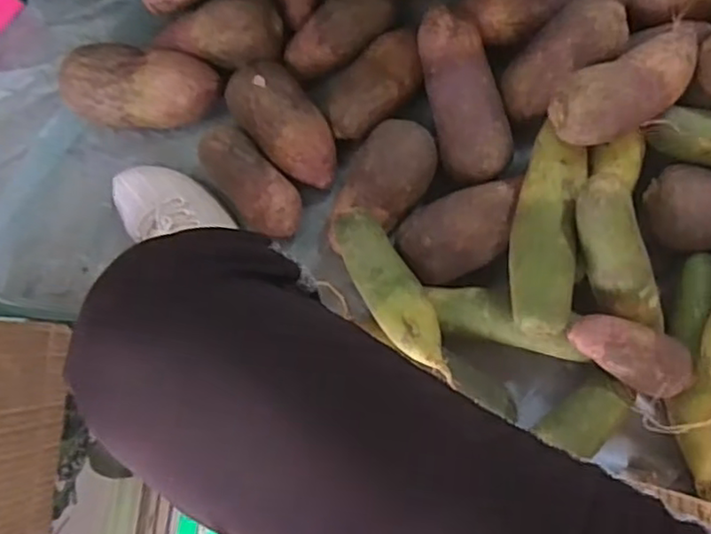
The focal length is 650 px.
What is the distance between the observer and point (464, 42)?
0.632m

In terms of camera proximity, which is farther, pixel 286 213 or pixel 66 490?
pixel 286 213

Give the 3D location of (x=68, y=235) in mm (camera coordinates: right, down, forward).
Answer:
(-333, -36, 784)

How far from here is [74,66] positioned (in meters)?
0.698

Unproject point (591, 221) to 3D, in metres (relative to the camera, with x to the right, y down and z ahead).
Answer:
(0.206, -0.040, 0.561)

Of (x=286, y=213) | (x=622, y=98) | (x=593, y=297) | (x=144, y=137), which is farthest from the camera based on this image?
(x=144, y=137)

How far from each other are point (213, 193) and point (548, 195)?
353 millimetres

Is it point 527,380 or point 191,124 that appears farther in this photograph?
point 191,124

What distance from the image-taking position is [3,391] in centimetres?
37.7

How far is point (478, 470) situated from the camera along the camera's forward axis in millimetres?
323

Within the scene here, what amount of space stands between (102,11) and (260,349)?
646 mm

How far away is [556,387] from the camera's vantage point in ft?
2.185

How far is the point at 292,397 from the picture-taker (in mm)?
309

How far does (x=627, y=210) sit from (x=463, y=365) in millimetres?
218

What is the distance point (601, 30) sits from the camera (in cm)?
60.4

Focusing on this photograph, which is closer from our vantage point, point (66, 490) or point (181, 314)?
point (181, 314)

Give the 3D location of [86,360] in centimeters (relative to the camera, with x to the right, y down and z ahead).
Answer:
(-11.7, 4.1, 29.1)

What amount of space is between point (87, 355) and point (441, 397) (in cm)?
17.0

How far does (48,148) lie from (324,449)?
608mm

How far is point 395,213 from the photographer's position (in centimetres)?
66.5

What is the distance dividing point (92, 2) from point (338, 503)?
28.09 inches

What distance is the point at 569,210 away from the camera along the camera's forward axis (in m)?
0.590

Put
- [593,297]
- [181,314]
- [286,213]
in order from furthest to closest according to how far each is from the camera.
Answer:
[286,213] > [593,297] > [181,314]
